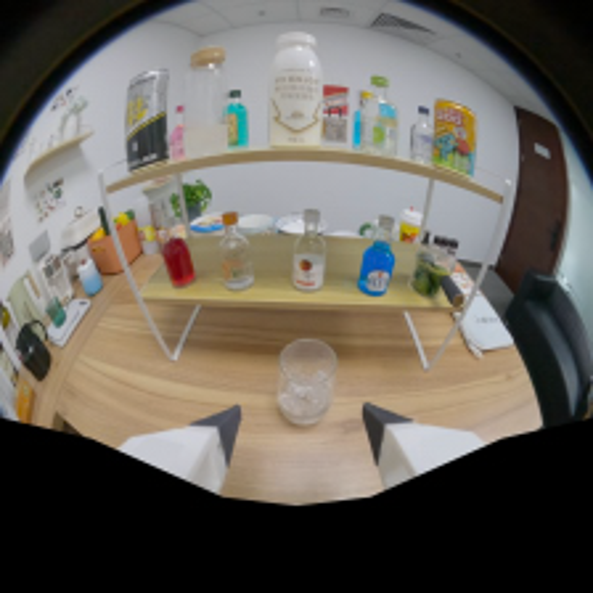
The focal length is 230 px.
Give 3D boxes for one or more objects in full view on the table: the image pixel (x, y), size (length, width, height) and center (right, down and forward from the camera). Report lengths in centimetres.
1. clear glass cup: [308, 366]; [6.9, 6.4, 13.5]; [1.1, 12.2, 27.6] cm

